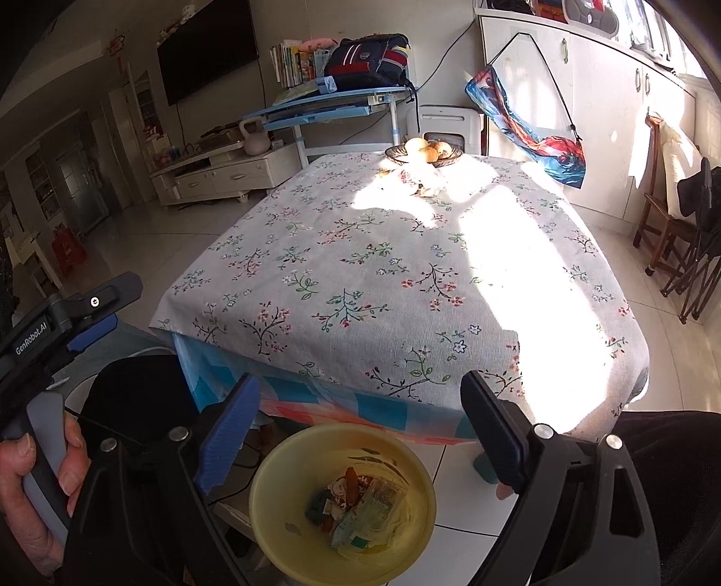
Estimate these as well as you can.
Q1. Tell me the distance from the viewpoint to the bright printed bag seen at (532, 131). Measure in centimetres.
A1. I'd estimate 85.7 cm.

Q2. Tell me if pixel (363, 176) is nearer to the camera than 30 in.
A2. Yes

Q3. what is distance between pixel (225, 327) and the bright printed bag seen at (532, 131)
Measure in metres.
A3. That's roughly 1.313 m.

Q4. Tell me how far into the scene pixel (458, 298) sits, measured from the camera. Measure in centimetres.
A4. Looks like 20.8 cm.

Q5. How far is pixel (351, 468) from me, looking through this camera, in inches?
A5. 16.8 in or so.

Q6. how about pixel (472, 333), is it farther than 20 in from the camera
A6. No

